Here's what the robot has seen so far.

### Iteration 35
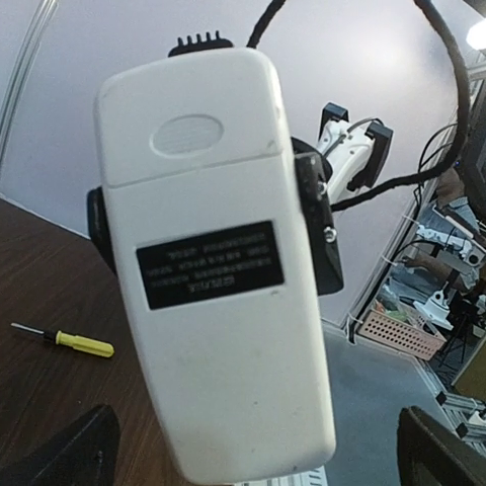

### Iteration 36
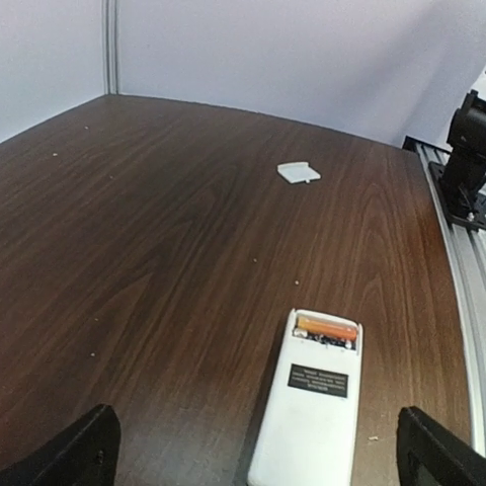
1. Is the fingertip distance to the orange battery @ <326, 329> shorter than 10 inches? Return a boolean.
true
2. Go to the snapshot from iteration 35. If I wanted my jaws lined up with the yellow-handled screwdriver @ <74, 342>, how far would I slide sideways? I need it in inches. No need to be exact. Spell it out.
left by ten inches
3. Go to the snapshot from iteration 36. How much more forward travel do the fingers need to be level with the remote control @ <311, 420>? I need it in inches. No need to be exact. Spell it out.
two inches
